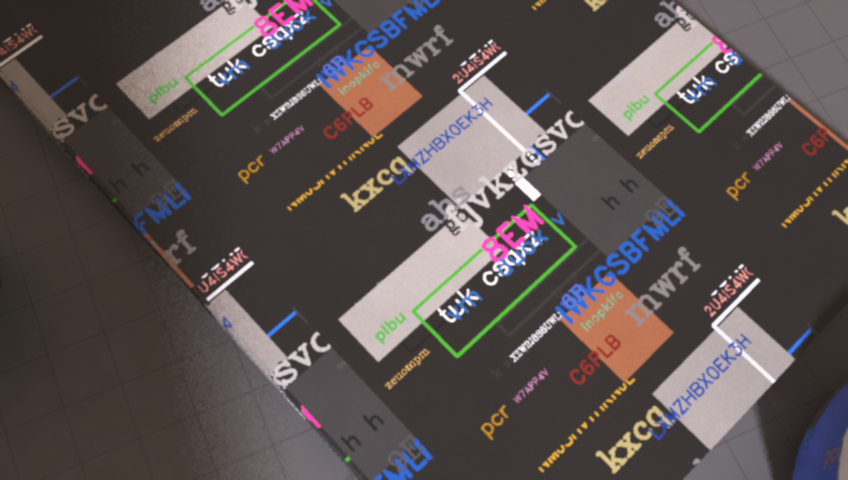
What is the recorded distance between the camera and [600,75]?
0.835 ft

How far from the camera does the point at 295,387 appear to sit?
223mm

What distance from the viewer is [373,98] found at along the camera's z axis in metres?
0.251

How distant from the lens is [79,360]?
24.0 cm

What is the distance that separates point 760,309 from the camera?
23.2 centimetres

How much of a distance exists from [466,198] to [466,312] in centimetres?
3.0

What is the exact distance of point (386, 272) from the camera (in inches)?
9.19

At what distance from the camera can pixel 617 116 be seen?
250mm

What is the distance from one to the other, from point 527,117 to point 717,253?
0.060 meters

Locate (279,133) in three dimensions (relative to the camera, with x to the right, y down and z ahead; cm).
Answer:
(-3.8, -2.8, 24.6)

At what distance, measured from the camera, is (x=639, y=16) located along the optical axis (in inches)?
10.30

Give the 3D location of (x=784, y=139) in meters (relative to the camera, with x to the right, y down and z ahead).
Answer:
(0.095, -0.026, 0.249)

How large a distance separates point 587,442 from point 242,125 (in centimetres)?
11.8

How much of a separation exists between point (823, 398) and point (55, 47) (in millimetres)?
221

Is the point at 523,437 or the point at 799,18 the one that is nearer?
the point at 523,437

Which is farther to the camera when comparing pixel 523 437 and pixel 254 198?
pixel 254 198

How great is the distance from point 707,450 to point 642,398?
0.019m

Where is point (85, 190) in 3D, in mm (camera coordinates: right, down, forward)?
(-92, -13, 257)

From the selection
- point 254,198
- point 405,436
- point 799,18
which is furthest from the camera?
point 799,18

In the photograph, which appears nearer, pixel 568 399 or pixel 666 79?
pixel 568 399

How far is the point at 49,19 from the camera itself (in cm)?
25.7

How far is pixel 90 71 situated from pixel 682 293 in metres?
0.164

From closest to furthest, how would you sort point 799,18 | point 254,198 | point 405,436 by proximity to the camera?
point 405,436
point 254,198
point 799,18
